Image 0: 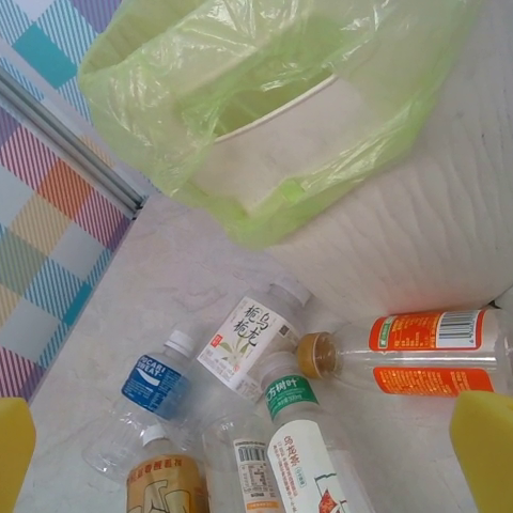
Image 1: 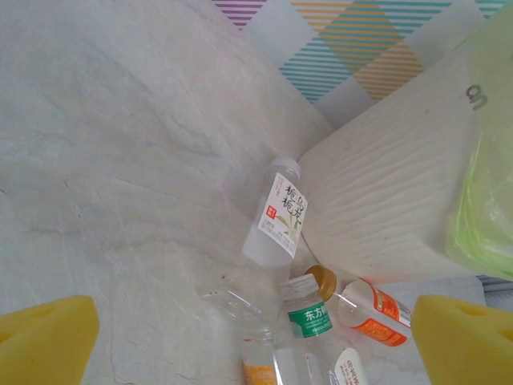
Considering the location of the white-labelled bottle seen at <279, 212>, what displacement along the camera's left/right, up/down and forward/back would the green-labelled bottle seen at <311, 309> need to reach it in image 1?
3.1 cm left, 9.7 cm up, 1.1 cm forward.

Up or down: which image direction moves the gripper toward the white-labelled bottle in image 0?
Down.

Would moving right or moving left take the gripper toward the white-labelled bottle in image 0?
Right.

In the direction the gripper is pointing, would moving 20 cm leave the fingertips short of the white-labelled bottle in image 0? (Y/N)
N.

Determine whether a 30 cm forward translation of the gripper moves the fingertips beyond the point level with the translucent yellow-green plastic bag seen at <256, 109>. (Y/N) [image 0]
Y.

